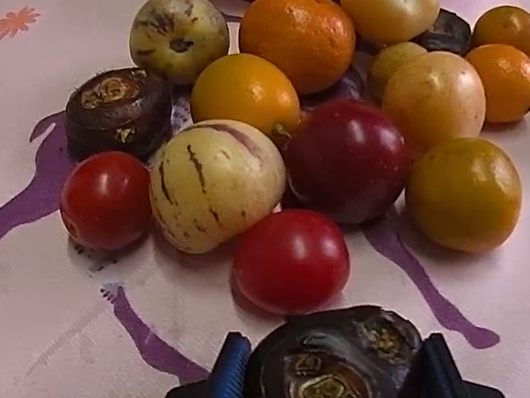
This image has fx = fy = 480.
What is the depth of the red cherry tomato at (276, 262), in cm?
12.8
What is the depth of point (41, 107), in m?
0.177
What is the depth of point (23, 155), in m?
0.160
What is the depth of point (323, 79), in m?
0.180
